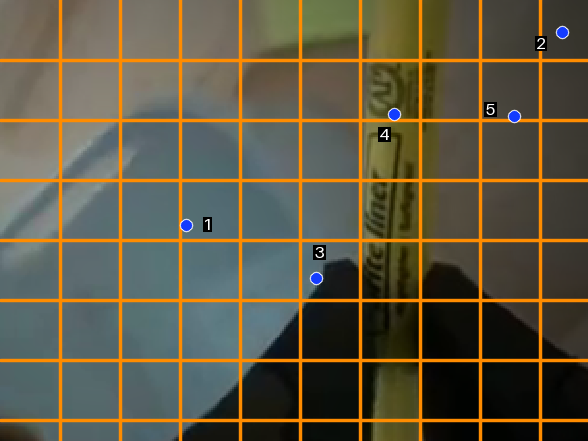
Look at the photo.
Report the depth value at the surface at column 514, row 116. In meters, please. 0.242 meters
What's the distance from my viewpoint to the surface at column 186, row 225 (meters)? 0.290 meters
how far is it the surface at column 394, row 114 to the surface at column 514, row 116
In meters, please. 0.163 meters
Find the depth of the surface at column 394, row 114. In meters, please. 0.091 meters
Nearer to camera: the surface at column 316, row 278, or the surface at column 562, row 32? the surface at column 562, row 32
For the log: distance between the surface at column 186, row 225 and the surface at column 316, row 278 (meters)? 0.052 meters
